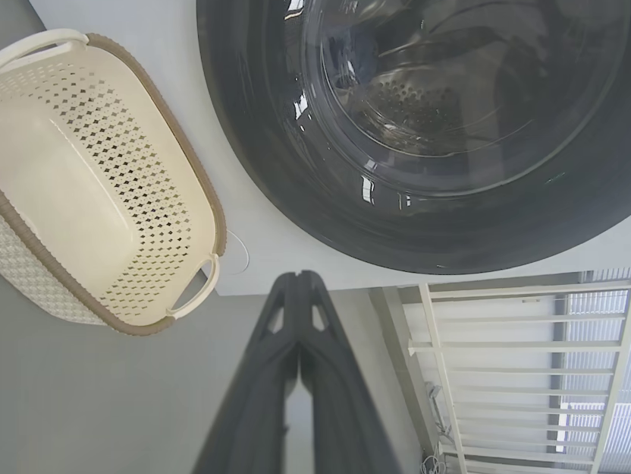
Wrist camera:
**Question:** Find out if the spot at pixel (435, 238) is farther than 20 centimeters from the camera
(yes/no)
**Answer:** yes

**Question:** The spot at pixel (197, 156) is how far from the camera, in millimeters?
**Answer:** I'd estimate 470 millimeters.

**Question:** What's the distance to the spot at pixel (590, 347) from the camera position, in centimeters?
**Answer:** Roughly 157.8 centimeters from the viewpoint.

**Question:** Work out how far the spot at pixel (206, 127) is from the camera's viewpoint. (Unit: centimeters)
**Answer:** About 44.0 centimeters.

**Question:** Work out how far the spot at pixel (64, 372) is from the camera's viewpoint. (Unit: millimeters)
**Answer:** It's roughly 417 millimeters from the lens.

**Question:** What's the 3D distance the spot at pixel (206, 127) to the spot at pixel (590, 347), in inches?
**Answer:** Close to 71.6 inches.

